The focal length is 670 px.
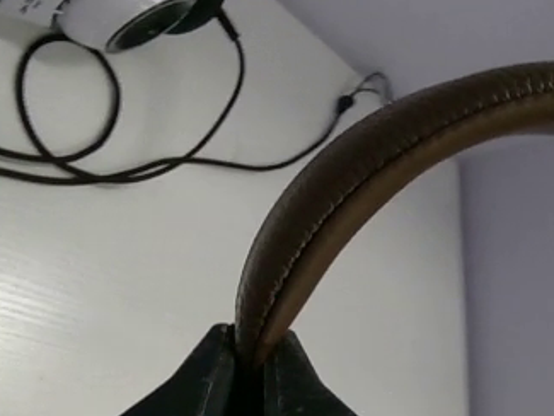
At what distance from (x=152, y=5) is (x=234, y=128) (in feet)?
0.574

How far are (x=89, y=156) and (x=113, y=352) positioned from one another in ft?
0.415

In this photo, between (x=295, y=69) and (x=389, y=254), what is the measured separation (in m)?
0.225

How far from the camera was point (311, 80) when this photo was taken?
2.205 feet

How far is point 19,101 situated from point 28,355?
14.9 centimetres

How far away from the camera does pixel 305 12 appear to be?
678 mm

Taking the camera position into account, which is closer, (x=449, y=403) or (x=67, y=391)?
(x=67, y=391)

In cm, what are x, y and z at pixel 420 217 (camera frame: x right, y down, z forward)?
(17.3, 1.2, 80.9)

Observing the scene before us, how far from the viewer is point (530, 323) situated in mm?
814

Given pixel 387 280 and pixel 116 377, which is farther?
pixel 387 280

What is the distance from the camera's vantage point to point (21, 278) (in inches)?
14.80

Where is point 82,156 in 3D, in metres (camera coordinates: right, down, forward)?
(-0.122, -0.032, 0.423)

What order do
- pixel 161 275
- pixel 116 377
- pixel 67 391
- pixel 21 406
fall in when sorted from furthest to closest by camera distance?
pixel 161 275
pixel 116 377
pixel 67 391
pixel 21 406

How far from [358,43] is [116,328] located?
43.4cm

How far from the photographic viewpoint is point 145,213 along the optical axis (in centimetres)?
46.1

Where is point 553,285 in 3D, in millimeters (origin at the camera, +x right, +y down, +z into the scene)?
(341, 96, 814)

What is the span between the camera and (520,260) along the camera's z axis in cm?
85.2

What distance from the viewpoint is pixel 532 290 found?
82.9cm

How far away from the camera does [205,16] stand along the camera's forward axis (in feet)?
1.518

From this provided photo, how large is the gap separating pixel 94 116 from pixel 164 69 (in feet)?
0.282

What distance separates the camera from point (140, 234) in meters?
0.454

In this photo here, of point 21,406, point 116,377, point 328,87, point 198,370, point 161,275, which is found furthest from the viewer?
point 328,87

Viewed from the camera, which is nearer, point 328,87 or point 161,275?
point 161,275
